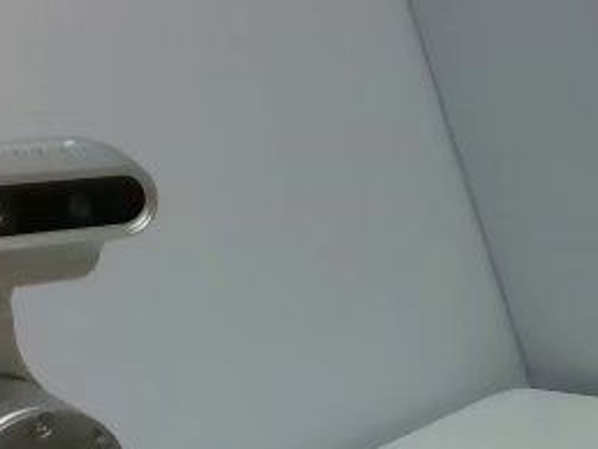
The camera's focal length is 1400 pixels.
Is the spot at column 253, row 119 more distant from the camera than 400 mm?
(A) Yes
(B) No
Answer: A
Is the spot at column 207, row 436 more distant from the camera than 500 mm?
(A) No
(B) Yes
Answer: B
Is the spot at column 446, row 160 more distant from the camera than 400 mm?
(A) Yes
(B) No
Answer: A
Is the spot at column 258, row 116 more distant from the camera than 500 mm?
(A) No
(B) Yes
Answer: B
